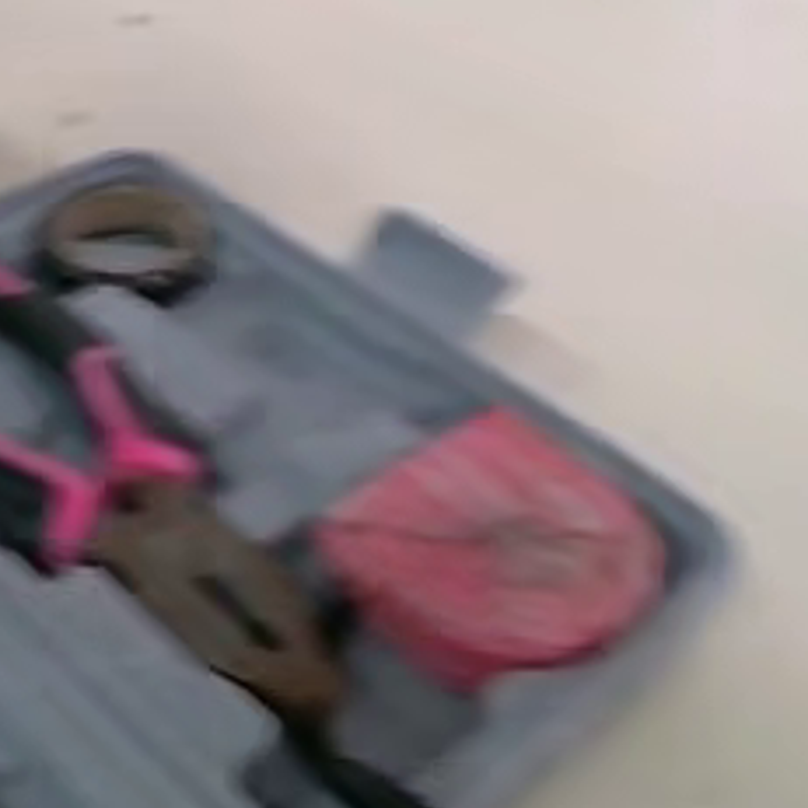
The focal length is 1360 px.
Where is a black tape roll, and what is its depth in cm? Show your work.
Position in the image: (145, 239)
Edges: (36, 244), (215, 244)
Size in pixels = 215 − 36 = 179 px
Actual size ≈ 4.5 cm
Distance from the camera = focal length × actual size / size in pixels = 1360 × 4.5 / 179 = 34.2 cm
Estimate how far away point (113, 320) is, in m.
0.319
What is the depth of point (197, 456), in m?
0.284
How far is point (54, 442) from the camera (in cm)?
28.6
